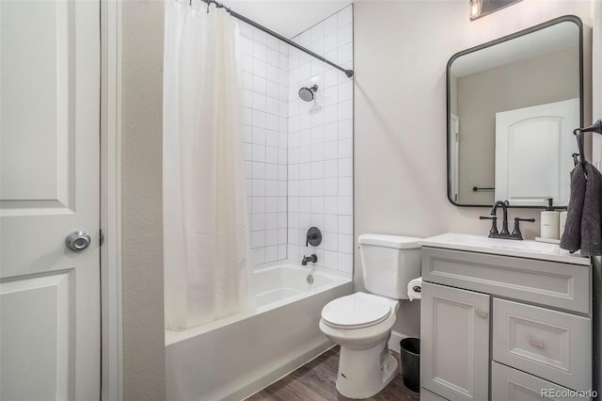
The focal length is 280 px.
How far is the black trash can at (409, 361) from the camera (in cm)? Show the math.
Edges: (410, 337), (410, 390)
Actual span ≈ 30.5 cm
Span in the image = 390 − 337 = 53 px
Depth = focal length × actual span ÷ span in the image = 280 × 30.5 ÷ 53 = 161.1 cm
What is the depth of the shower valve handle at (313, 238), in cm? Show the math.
Edges: (313, 226), (313, 247)
Actual span ≈ 18.5 cm
Span in the image = 247 − 226 = 21 px
Depth = focal length × actual span ÷ span in the image = 280 × 18.5 ÷ 21 = 246.7 cm
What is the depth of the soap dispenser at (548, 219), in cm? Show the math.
Edges: (549, 198), (549, 239)
Actual span ≈ 20.3 cm
Span in the image = 239 − 198 = 41 px
Depth = focal length × actual span ÷ span in the image = 280 × 20.3 ÷ 41 = 138.6 cm
